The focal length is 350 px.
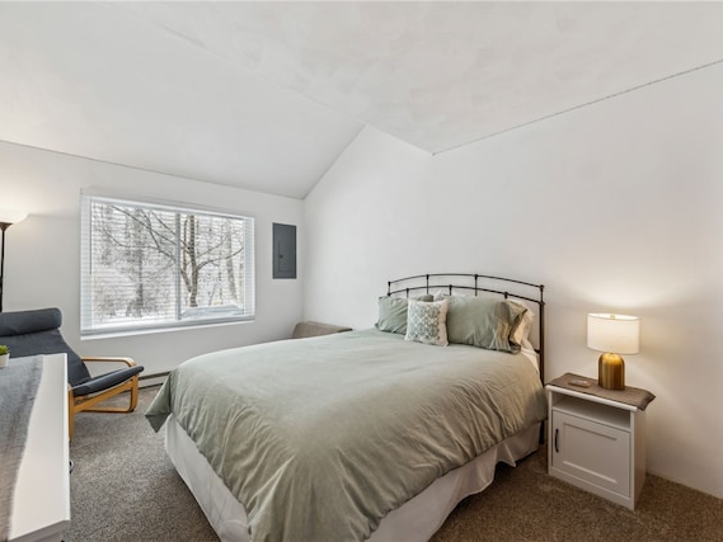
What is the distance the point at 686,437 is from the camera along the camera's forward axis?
84.9 inches

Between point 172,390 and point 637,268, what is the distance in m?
3.05

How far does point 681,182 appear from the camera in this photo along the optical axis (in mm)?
2180

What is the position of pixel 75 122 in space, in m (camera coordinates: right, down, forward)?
(-2.51, -1.30, 2.97)

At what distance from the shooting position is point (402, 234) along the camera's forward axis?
3725mm

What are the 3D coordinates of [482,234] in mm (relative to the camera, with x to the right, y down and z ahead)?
(1050, -320, 3087)

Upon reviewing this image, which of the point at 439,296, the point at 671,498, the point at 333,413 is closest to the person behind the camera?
the point at 333,413

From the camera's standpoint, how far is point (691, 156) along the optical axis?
7.05 feet

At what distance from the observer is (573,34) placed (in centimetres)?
183

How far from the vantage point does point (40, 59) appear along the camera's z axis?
2.48 m

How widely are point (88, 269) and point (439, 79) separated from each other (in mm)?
3611

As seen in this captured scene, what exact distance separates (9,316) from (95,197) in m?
1.31

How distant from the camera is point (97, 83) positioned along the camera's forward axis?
2753 millimetres

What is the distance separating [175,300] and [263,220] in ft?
4.85

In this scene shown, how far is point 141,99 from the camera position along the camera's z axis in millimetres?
2980

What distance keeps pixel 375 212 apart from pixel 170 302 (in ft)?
8.46

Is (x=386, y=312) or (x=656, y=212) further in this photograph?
(x=386, y=312)

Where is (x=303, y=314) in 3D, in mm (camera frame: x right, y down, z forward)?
(-861, 633, 5046)

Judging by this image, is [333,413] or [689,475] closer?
[333,413]

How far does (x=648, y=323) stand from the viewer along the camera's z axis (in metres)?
2.28

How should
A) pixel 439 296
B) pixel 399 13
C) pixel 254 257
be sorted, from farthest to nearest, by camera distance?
1. pixel 254 257
2. pixel 439 296
3. pixel 399 13

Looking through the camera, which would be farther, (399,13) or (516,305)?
(516,305)

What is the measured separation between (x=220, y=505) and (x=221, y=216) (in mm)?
3414
